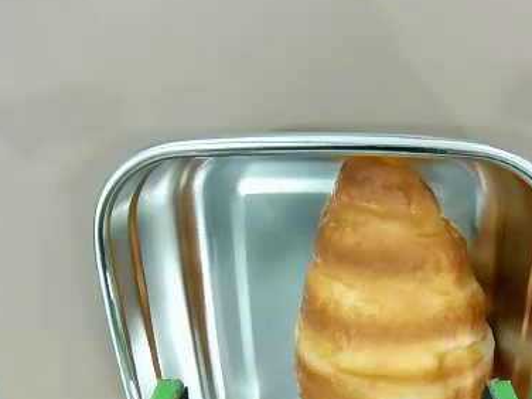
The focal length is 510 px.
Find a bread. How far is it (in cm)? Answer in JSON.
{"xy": [389, 324], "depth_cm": 14.9}
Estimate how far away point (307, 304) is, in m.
0.163
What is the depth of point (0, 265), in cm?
20.4
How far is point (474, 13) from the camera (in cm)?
15.1
